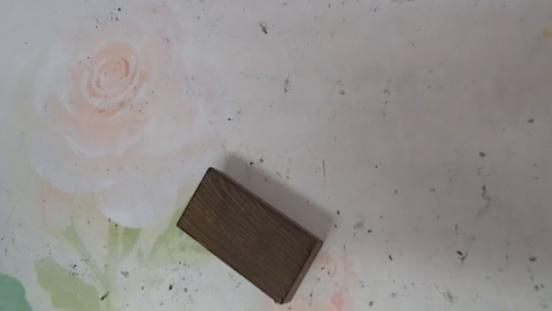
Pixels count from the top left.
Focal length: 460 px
length (the dark brown bar)	2.4 in
true width of the dark brown bar	1.2 in
depth of the dark brown bar	7.9 in
